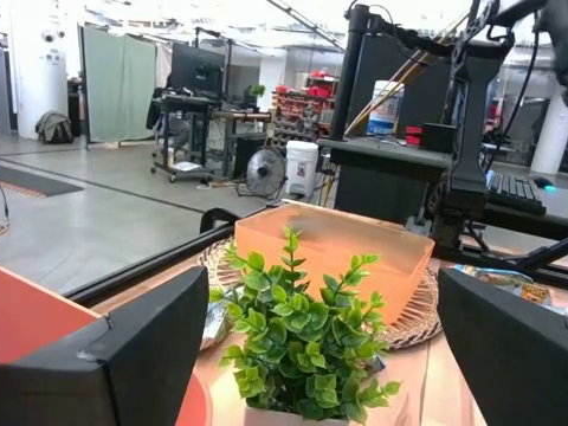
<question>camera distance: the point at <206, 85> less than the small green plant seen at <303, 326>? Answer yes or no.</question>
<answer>no</answer>
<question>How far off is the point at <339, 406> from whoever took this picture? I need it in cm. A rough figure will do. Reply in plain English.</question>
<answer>The camera is separated from the point at <339, 406> by 23 centimetres.</answer>
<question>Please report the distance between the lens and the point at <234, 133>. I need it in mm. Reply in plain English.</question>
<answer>The point at <234, 133> lies at roughly 4312 millimetres from the camera.</answer>
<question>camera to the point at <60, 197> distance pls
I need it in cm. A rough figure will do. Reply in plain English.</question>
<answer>The distance from the camera to the point at <60, 197> is 311 centimetres.</answer>
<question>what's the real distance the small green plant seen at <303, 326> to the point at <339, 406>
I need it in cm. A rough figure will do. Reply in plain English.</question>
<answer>A string stretched from the small green plant seen at <303, 326> to the point at <339, 406> would measure 6 centimetres.</answer>
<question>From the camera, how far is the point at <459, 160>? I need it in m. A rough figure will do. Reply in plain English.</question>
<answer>Looking through the camera, the point at <459, 160> is about 0.63 metres away.</answer>
